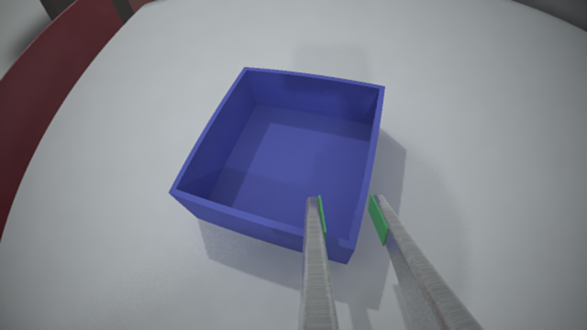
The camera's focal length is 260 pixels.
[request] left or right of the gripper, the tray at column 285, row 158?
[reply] Confirmed: left.
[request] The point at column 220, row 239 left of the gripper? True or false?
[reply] true
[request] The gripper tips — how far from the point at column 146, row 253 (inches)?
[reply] 6.3in in a straight line.
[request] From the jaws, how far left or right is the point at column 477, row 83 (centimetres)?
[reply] For the point at column 477, row 83: 18.2cm to the right.
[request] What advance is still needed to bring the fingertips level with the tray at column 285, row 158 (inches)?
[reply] 3.3in along the approach axis.
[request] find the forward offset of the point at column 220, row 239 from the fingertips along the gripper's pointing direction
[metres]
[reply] 0.033m ahead.
